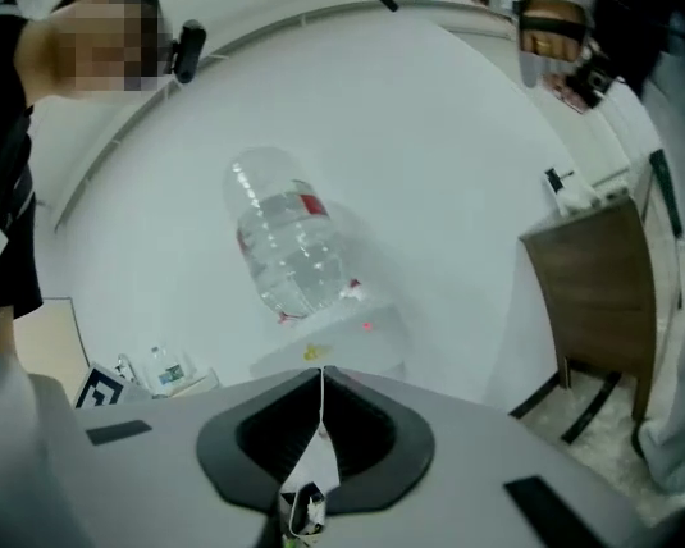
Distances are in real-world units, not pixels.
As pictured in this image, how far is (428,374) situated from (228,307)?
0.74 m

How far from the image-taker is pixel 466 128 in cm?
61.3

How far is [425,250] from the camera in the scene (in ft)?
1.98

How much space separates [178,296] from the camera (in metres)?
0.66

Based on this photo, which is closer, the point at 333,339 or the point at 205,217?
the point at 333,339

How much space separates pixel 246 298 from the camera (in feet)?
2.11

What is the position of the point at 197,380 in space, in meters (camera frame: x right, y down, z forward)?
(-0.549, 0.422, 0.575)

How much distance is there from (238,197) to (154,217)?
75.7 centimetres

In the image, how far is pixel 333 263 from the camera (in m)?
0.41

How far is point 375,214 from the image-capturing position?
0.61 m

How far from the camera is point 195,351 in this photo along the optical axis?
2.094ft

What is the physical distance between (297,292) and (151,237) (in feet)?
3.05

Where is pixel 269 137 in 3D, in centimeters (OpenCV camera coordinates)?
(-28.5, -55.4, 64.8)

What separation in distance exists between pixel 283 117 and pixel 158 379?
1.30m

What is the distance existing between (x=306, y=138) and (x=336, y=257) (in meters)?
0.54

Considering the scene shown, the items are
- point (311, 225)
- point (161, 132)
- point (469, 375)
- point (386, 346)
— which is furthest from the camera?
point (161, 132)

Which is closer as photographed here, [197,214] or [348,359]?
[348,359]

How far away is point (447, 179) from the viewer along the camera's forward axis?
605 mm

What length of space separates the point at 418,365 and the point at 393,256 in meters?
0.36

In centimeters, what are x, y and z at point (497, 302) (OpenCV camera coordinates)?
(54.8, 10.3, 59.3)

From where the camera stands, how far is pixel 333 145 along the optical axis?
62.9 cm

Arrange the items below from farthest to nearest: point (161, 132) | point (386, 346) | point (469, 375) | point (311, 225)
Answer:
1. point (161, 132)
2. point (469, 375)
3. point (311, 225)
4. point (386, 346)
